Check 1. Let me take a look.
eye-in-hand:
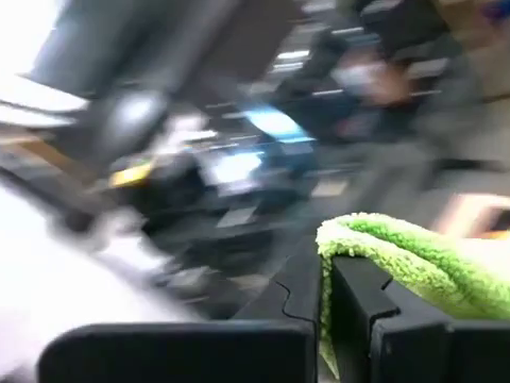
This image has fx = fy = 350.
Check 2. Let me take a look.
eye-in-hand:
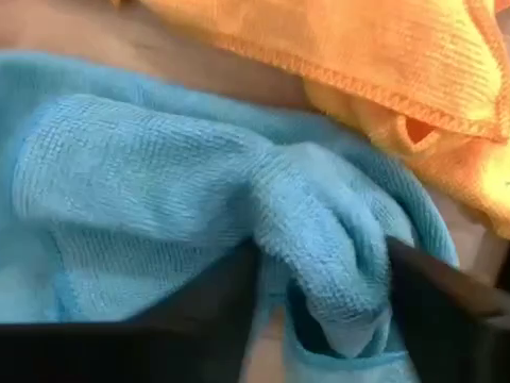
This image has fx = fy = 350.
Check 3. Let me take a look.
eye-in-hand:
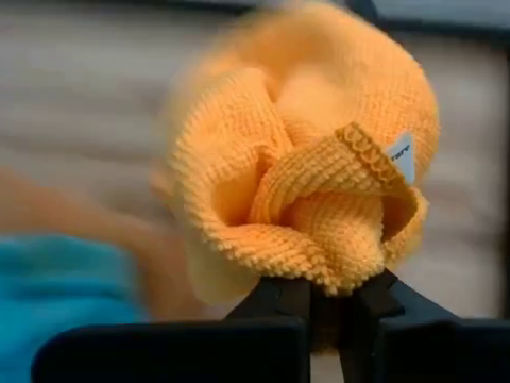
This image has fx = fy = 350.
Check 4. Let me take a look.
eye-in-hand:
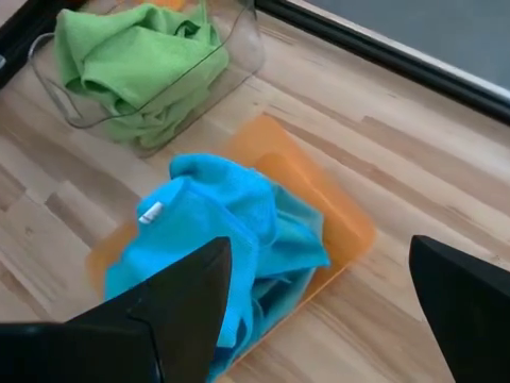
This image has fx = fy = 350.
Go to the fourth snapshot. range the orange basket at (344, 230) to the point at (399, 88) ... 0.20 meters
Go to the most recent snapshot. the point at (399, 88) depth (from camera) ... 0.42 meters
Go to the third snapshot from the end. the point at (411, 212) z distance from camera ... 0.12 meters
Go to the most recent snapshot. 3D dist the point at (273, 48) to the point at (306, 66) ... 0.06 meters
